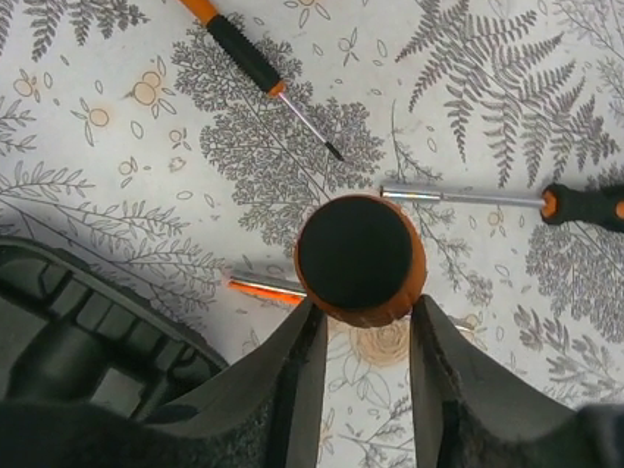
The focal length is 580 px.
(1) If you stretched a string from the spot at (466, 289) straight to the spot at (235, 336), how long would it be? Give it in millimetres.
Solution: My estimate is 135 mm.
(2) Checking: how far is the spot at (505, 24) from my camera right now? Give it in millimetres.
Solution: The depth is 324 mm.
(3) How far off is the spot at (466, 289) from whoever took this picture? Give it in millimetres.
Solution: It's 334 mm away.
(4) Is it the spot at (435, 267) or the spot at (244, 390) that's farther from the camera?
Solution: The spot at (435, 267), it's more distant.
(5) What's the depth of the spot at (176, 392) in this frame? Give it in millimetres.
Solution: Roughly 282 mm.
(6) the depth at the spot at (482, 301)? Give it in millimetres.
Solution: The depth is 337 mm.
